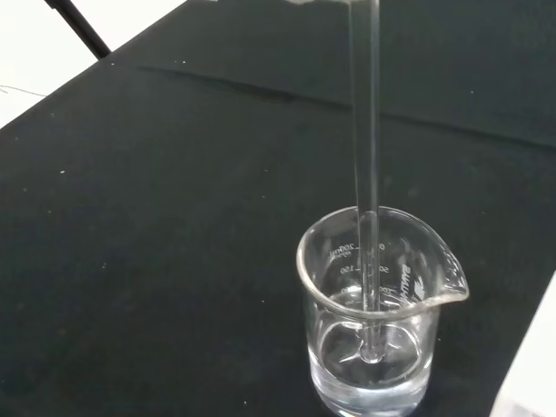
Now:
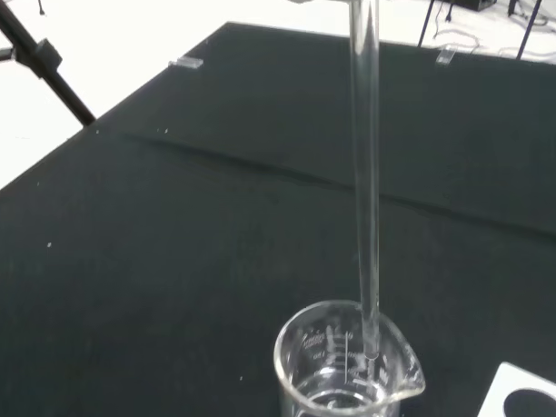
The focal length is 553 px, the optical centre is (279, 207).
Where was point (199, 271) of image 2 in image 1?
[218, 197]
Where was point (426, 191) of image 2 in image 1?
[463, 117]
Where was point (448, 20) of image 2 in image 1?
out of view
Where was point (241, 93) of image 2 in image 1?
[263, 24]
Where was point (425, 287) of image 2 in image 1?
[462, 213]
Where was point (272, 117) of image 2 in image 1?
[295, 47]
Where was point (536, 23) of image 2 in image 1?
out of view
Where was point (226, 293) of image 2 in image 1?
[247, 219]
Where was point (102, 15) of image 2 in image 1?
out of view
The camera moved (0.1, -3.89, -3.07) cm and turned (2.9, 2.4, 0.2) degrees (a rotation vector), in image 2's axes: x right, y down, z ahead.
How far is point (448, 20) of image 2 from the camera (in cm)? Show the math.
Same point in image 1: out of view, so can't triangulate
Estimated depth ≈ 262.6 cm
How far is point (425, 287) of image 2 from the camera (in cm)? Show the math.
Same point in image 1: (462, 213)
Lens distortion: small
Corrected for the turn = (462, 213) rotated by (-2.9, -2.4, -0.2) degrees = (437, 240)
Shift in y = 240 - 287 = -47 px
Pixels from centre = 240 - 207 = 33 px
Depth = (focal length · move down - pixels from centre · move ahead) / shift = (553 · (-3.89) - 33 · (-3.07)) / (-47) = (-2151.17 - (-101.31)) / (-47) = -2049.86 / (-47) = 43.6 cm
